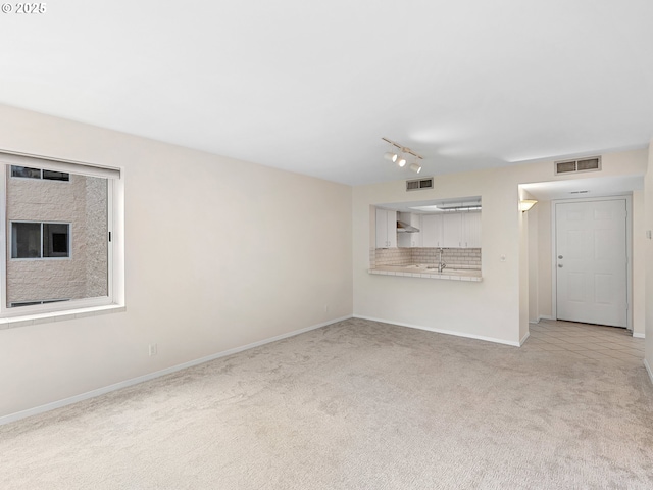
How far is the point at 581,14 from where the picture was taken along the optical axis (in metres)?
1.60

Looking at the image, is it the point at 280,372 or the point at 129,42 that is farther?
the point at 280,372

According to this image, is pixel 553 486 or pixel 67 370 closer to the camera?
pixel 553 486

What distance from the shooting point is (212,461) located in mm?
2186

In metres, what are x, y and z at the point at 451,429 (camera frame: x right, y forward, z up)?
(0.96, 2.57, -1.41)

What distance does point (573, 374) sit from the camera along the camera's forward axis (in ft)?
12.0

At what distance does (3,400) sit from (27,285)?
92cm

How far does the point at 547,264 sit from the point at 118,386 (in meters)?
6.89

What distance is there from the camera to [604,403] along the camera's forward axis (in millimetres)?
2961

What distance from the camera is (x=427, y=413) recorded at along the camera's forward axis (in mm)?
2805

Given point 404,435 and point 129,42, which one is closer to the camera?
point 129,42

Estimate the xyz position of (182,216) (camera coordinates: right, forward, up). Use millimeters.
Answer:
(-1638, 3811, 318)

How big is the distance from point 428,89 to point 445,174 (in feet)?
10.1

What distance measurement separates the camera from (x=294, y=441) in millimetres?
2408

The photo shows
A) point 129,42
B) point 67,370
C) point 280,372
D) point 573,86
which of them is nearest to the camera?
point 129,42

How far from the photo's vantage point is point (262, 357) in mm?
4164

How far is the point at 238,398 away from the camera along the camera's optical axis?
121 inches

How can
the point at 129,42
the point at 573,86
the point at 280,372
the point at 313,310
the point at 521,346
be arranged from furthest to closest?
1. the point at 313,310
2. the point at 521,346
3. the point at 280,372
4. the point at 573,86
5. the point at 129,42

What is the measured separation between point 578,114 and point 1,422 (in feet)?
17.4

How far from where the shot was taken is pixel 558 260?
20.2ft

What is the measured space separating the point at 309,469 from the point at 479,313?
379cm

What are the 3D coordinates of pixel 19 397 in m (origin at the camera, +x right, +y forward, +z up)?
(-2.49, 2.73, -1.24)

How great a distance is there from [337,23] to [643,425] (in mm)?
3585
